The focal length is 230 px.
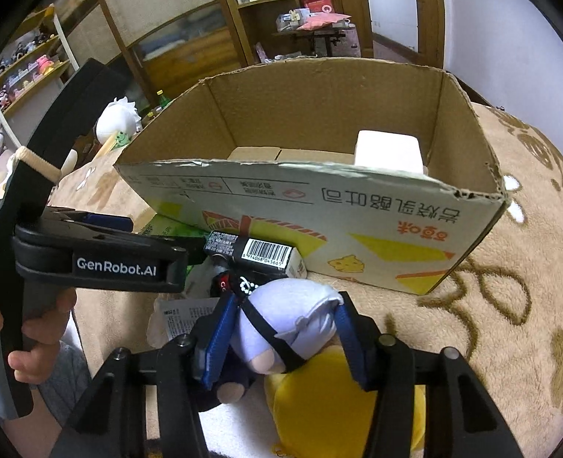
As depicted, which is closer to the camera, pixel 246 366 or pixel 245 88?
pixel 246 366

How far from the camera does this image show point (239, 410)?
12.4cm

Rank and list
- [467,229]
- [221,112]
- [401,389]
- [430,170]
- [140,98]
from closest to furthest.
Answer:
1. [401,389]
2. [467,229]
3. [430,170]
4. [221,112]
5. [140,98]

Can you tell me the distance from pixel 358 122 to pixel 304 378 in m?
0.209

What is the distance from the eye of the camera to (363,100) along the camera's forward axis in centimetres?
17.0

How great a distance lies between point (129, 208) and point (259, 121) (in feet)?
0.741

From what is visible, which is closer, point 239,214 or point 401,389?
point 401,389

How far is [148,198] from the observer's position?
0.528 feet

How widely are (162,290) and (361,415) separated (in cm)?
10.7

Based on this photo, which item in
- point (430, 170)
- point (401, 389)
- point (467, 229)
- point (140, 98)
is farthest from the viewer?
point (140, 98)

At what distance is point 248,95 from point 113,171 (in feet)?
1.252

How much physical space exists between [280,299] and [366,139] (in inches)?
5.22

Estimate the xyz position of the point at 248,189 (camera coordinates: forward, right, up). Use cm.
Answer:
(10.2, -1.5, 1.8)

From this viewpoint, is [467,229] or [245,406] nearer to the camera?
[467,229]

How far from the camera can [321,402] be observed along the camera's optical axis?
83 mm

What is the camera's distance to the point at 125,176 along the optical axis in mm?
141

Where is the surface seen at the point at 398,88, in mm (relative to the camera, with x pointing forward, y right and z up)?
(145, 96, 118)

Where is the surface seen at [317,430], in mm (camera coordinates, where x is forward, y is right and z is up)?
(75, 16, -94)

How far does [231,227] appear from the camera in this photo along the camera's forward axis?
149 mm

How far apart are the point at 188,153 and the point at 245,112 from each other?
7.7 centimetres

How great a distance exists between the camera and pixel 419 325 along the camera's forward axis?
0.126 m

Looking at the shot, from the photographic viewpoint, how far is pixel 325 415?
7.8cm

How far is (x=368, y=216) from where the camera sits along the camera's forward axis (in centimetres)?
8.9
